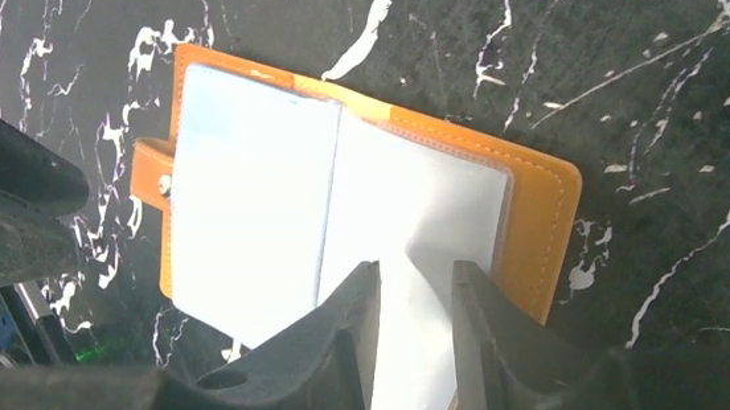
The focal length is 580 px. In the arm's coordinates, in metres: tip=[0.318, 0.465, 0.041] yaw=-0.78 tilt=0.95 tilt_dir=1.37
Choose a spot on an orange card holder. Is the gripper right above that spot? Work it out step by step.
Orange card holder: at (544, 193)
Spot straight below the gripper: (438, 264)
Offset right in the image ≈ 0.029 m
Offset up in the image ≈ 0.022 m
Image right, in the arm's axes = (cos(yaw), sin(yaw)) = (cos(-0.78), sin(-0.78)) = (0.711, -0.703)
Image up, in the arm's axes = (-sin(yaw), cos(yaw)) = (0.703, 0.711)
Move = offset right · image right + offset up · image up = 0.029 · (0.711, -0.703) + 0.022 · (0.703, 0.711) = (0.036, -0.005) m
Goal = tip + move = (0.318, 0.465) + (0.036, -0.005) = (0.354, 0.460) m
Length of the move = √(0.036² + (-0.005)²) = 0.036 m
Lined up (within 0.02 m)? 0.036 ≥ 0.02, so no
